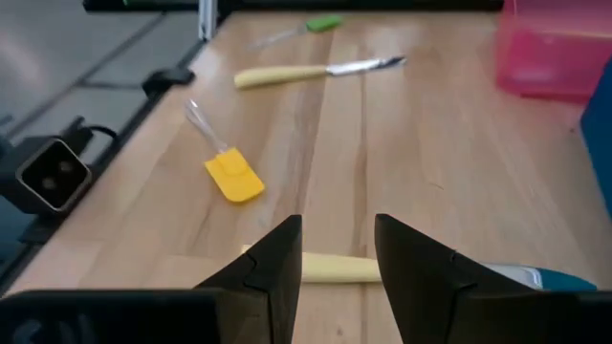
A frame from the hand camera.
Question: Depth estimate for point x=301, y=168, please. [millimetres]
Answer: 265

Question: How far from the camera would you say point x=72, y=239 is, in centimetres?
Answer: 22.5

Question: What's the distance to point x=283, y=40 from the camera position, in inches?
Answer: 17.4

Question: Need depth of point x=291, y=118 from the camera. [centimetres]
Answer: 31.4

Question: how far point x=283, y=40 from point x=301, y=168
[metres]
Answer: 0.257

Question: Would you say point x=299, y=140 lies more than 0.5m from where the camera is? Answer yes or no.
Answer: No

